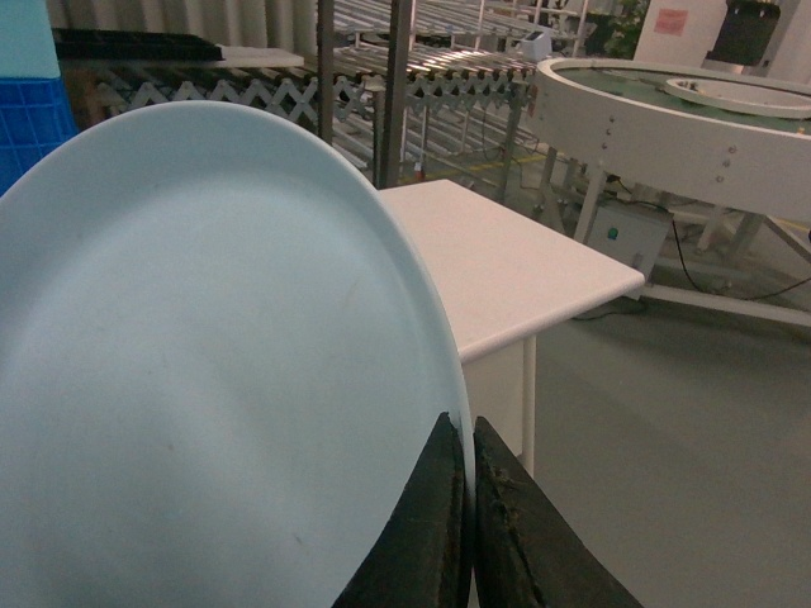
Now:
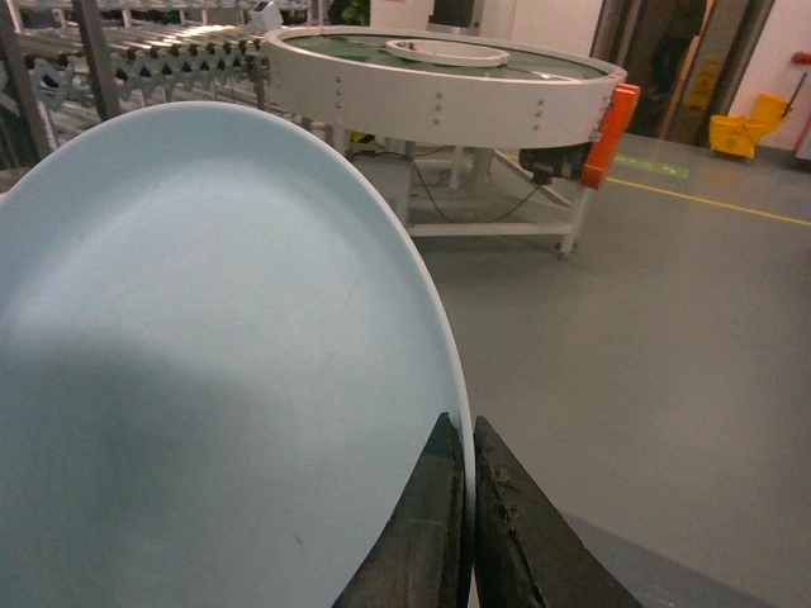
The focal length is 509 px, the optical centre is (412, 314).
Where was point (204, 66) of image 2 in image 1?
[471, 90]
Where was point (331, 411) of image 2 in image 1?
moved
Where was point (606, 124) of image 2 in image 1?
out of view
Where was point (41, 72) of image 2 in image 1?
[339, 88]
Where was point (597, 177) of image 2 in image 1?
out of view
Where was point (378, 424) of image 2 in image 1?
moved
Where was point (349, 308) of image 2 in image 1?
moved
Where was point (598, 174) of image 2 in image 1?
out of view
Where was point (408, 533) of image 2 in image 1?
on the gripper
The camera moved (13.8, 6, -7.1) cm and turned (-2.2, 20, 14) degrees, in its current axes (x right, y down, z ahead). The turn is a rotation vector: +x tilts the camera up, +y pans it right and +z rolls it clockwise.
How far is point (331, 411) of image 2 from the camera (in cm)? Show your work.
In image 1: it moved, so can't triangulate
Estimated depth ≈ 12.0 cm
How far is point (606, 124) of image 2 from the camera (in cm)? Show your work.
In image 1: out of view, so can't triangulate
Estimated depth ≈ 198.7 cm
